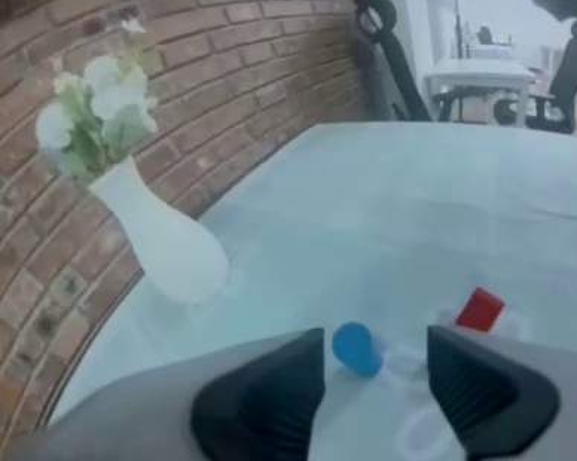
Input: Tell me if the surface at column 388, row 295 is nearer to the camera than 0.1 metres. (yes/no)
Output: no
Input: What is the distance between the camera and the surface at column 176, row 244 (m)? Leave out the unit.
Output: 0.292
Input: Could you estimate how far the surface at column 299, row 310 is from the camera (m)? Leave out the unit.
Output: 0.257
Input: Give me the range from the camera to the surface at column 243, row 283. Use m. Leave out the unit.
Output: 0.327
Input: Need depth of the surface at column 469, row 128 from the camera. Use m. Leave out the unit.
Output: 0.376
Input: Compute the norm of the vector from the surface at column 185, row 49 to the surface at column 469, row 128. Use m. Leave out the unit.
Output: 0.672
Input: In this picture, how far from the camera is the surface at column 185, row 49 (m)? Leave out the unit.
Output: 0.421
